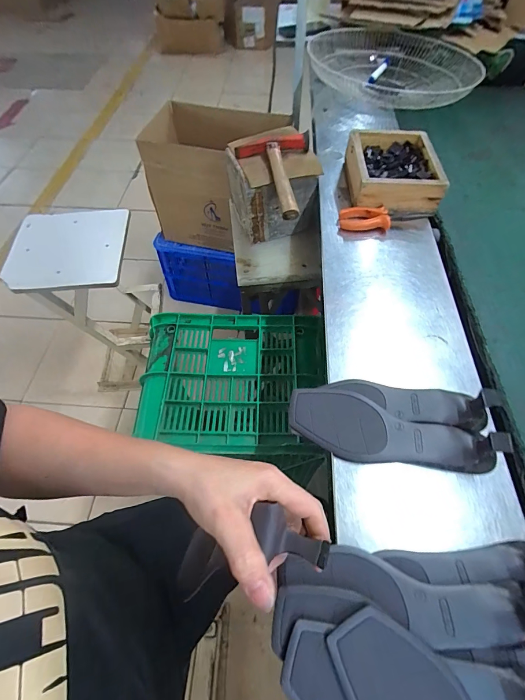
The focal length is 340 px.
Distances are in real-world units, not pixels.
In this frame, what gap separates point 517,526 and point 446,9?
52.89 inches

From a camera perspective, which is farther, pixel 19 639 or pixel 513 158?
pixel 513 158

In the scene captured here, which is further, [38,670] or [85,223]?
[85,223]

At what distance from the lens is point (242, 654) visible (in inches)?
35.92

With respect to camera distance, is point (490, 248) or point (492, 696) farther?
point (490, 248)

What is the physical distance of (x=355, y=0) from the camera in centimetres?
96.5

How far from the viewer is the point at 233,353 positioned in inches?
29.04

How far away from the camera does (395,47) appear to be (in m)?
1.010

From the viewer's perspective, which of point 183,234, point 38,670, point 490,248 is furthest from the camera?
point 183,234

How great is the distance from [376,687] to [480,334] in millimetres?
443

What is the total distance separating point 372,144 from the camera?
0.679m

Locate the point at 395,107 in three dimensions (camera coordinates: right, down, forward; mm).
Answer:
(326, -591, 824)

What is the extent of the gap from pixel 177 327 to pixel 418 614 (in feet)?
2.091

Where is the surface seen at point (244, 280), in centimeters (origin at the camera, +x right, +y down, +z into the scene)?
(-3.9, -14.7, 71.3)

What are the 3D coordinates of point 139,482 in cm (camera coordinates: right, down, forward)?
(-10.5, 11.3, 28.7)

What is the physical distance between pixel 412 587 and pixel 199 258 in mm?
1326

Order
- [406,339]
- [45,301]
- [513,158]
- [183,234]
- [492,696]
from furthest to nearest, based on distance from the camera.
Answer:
[183,234], [45,301], [513,158], [406,339], [492,696]

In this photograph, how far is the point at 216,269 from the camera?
141.5 cm

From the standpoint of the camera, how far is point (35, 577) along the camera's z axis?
0.198 meters

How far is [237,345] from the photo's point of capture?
0.751 m

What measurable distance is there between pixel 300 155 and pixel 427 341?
0.442 metres

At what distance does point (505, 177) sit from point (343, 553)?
33.94 inches

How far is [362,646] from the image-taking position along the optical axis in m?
0.280
